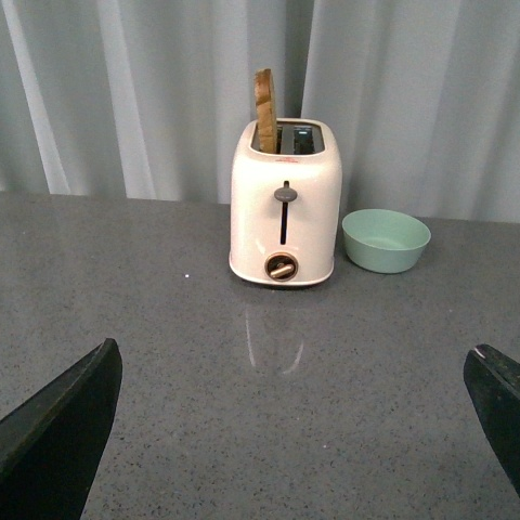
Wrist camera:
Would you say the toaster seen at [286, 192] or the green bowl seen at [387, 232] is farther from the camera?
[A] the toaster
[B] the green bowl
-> B
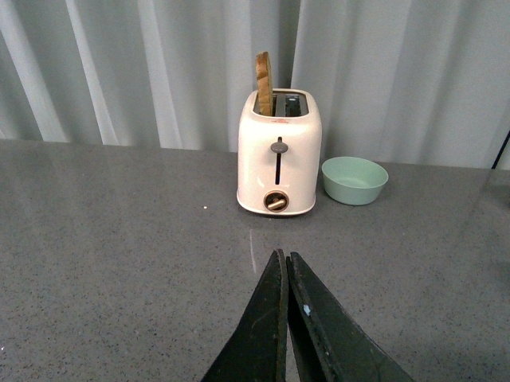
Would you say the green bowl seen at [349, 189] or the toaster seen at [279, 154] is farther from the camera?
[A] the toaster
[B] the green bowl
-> B
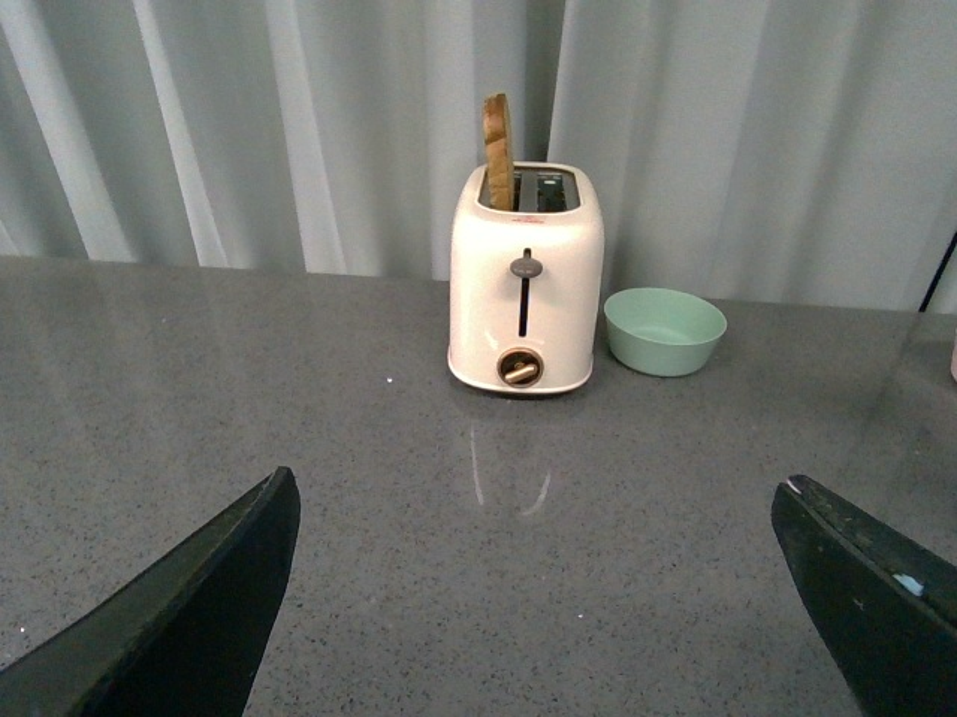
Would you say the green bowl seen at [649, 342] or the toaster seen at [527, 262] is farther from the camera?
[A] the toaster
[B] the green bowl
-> B
